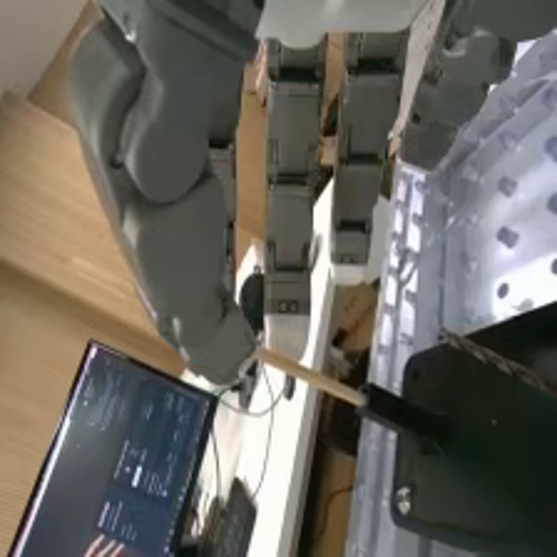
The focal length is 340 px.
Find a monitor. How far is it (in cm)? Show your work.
Location: (118, 473)
Edges: (51, 448), (191, 501)
Size in the image = sqrt((191 - 51)**2 + (501 - 448)**2) = 150 px
True size ~ 32.2 cm
Depth = focal length * true size / size in the image = 340 * 32.2 / 150 = 73.0 cm
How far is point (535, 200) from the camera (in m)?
0.167
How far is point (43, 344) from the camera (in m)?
2.302
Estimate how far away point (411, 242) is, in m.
0.259
